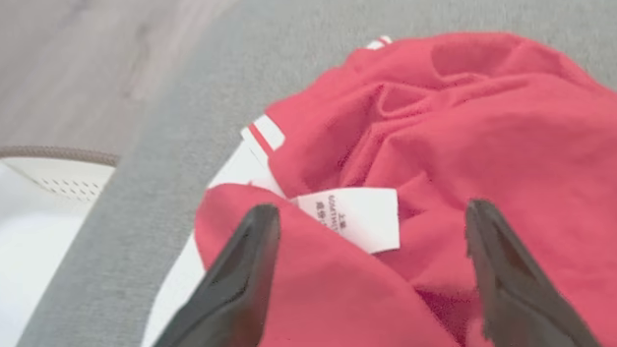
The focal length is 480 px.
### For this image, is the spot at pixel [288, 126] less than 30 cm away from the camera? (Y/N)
Y

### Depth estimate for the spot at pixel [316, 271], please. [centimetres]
14.0 cm

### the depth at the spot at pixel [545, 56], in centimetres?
19.9 cm

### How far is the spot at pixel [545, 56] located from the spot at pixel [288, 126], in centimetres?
11.6 cm

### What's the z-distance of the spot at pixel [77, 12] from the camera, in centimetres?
100.0 cm

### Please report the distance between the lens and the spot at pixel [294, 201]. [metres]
0.167 m

